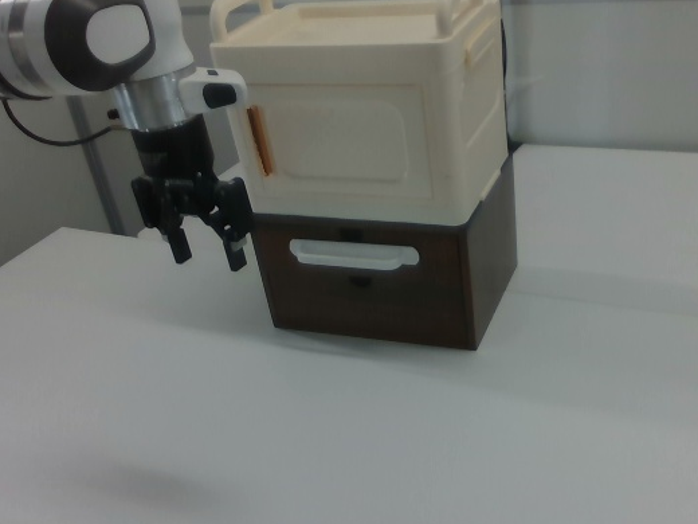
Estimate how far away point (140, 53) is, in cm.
73.2
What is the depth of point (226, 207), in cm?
85.2
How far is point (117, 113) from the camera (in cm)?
82.6
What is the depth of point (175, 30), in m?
0.788
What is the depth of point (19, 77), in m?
0.717
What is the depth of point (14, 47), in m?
0.697
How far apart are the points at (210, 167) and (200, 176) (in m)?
0.015
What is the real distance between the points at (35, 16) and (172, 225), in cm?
28.3
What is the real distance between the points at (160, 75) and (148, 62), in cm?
1.7
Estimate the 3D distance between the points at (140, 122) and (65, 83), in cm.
10.7
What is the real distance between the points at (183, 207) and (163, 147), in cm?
8.3
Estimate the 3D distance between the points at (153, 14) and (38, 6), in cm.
11.1
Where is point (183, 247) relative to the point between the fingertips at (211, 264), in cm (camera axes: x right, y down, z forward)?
-3.5, -1.9, 1.1
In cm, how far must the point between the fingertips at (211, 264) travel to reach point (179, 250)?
4.2
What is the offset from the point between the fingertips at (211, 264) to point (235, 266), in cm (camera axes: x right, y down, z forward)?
3.3, 0.5, -3.0
